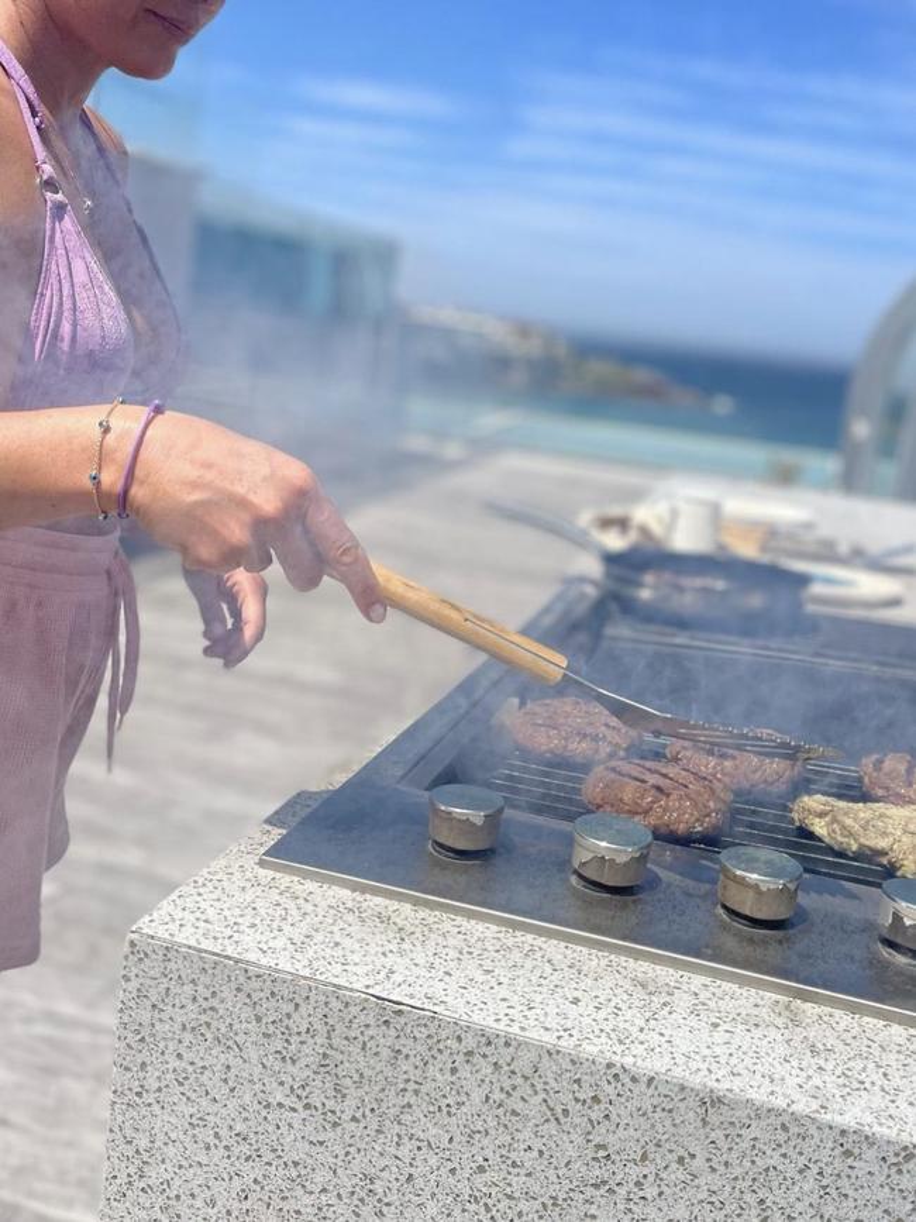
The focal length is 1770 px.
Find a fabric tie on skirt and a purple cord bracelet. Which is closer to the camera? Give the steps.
Fabric tie on skirt: at (131, 647), depth ≈ 121.6 cm
Purple cord bracelet: at (134, 453), depth ≈ 94.9 cm
Compare the depths: 94.9 < 121.6
Answer: purple cord bracelet
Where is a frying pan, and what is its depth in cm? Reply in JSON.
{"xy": [688, 582], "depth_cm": 172.9}
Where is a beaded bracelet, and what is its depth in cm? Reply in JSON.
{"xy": [97, 463], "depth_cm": 95.7}
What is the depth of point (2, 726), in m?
1.118
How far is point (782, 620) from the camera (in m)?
1.719
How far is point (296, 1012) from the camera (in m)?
0.961
